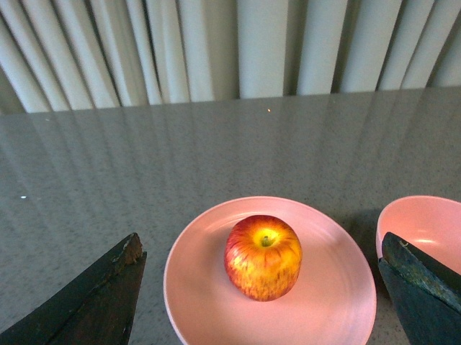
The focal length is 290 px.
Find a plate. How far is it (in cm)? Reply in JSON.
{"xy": [328, 308], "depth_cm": 26.3}
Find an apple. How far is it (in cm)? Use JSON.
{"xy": [263, 251], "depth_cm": 23.9}
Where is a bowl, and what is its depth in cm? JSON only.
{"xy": [426, 221], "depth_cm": 30.6}
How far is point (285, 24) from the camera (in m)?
0.541
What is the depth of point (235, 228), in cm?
26.1
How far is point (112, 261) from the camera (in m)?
0.080
